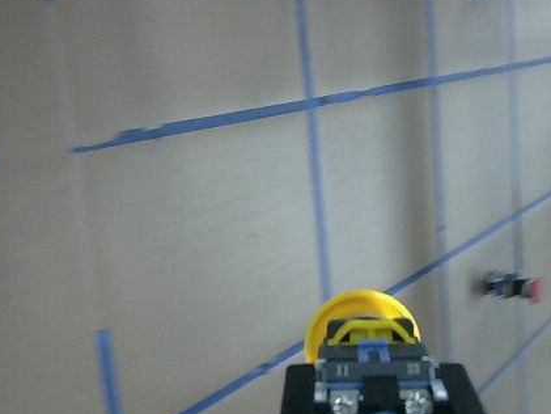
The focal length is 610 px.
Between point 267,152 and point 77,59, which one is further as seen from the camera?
point 267,152

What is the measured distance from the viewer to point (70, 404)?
1.487ft

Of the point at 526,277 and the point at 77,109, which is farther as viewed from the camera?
the point at 526,277

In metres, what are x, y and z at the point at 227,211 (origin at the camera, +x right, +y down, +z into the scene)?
(-0.042, 0.004, 0.543)

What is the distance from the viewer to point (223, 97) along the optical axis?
53.2 cm

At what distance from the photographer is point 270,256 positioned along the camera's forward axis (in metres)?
0.58

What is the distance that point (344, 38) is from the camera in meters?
0.64

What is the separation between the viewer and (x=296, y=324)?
2.023ft

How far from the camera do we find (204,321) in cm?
53.5

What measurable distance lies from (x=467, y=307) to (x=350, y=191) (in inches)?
13.16

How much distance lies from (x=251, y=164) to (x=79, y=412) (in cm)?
24.4

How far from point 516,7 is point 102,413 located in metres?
0.83

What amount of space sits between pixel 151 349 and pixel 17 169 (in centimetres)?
17.5

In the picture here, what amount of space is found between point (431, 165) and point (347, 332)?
64.7cm

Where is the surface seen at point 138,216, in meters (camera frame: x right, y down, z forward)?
(-0.106, 0.007, 0.482)

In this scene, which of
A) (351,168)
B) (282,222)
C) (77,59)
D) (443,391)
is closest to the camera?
(443,391)

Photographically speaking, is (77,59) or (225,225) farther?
(225,225)

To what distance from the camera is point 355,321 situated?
16.8cm

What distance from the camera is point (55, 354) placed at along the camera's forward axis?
44.3 cm

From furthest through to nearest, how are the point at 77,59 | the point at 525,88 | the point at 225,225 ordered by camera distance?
the point at 525,88, the point at 225,225, the point at 77,59

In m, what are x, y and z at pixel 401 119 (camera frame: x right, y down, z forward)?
(0.153, -0.106, 0.725)

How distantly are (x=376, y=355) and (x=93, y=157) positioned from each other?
0.35 meters

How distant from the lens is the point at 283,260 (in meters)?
0.60
